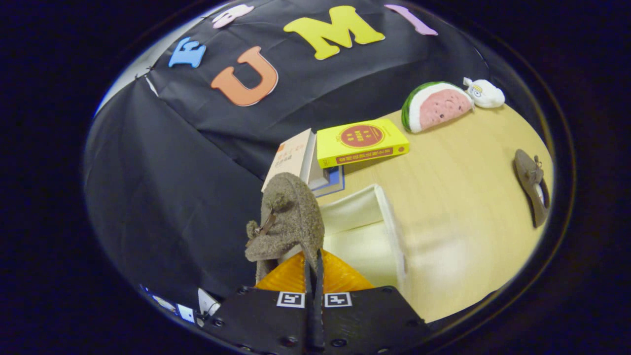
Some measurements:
How much more depth does the spot at (x=393, y=76) have than the cream box @ (x=389, y=222)?
=> 32.2 cm
Tell me which of the spot at (x=367, y=98) and the spot at (x=367, y=294) sits nearer to the lens.
=> the spot at (x=367, y=294)
Compute the depth of the spot at (x=324, y=124) in camera coordinates.
=> 72.4 cm
Would you say the spot at (x=239, y=84) is behind the spot at (x=301, y=258), depth-wise, from the camera's view? Answer yes or no.
=> yes
From the camera's point of view, is the spot at (x=425, y=152) more than 20 cm away? Answer yes or no.
=> yes
